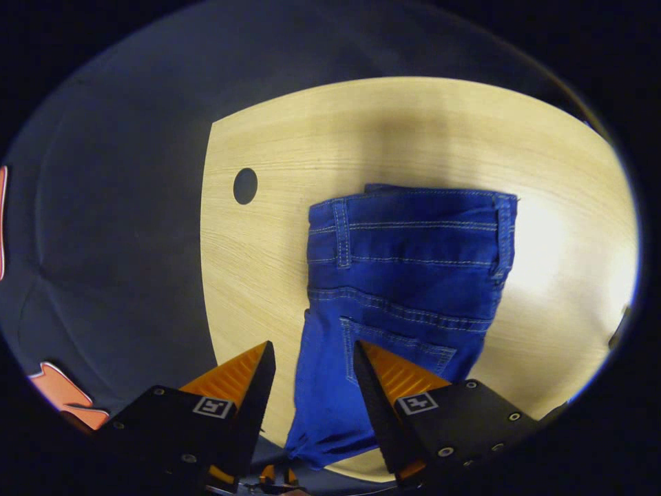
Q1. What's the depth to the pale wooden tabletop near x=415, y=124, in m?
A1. 0.150 m

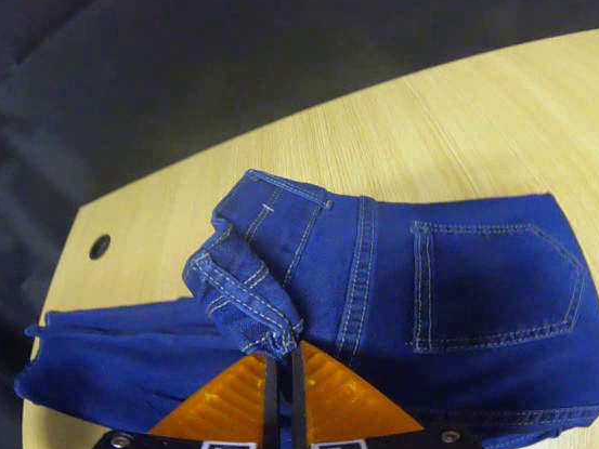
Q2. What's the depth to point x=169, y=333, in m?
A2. 0.273 m

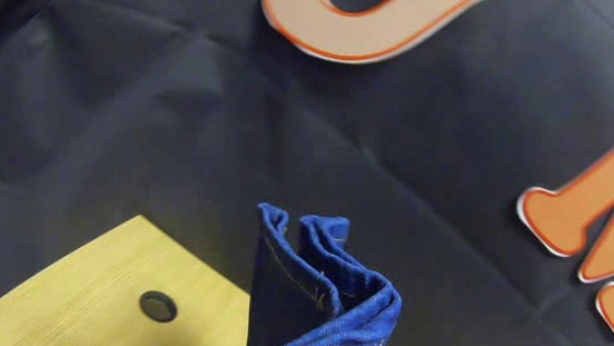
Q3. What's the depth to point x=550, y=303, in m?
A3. 0.393 m

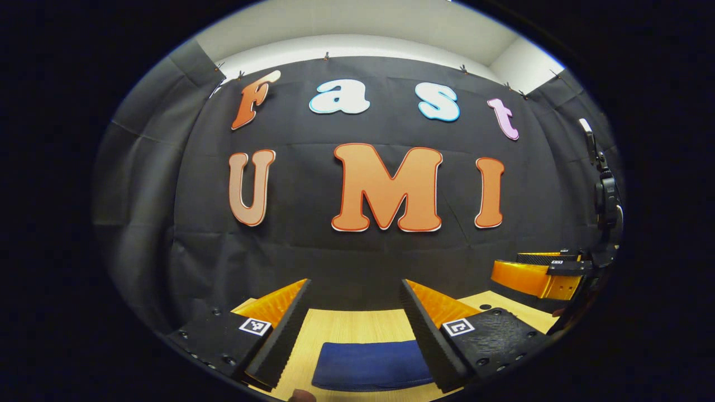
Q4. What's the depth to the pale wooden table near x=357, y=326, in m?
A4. 0.506 m

